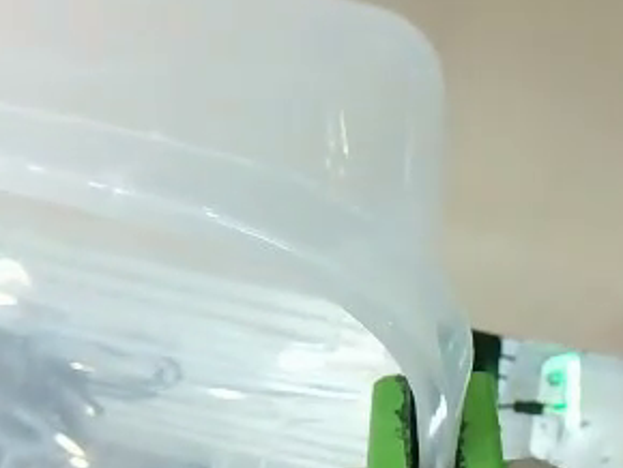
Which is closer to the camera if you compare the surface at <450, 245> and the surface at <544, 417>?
the surface at <450, 245>
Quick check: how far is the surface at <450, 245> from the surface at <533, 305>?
7.3 centimeters
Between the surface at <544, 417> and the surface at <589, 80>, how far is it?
40.7 centimeters
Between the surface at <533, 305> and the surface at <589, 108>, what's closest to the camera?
the surface at <589, 108>
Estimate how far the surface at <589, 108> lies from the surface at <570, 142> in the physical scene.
2.4 centimeters
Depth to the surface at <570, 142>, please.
40.5 centimeters
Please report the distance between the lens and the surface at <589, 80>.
37.9 centimeters
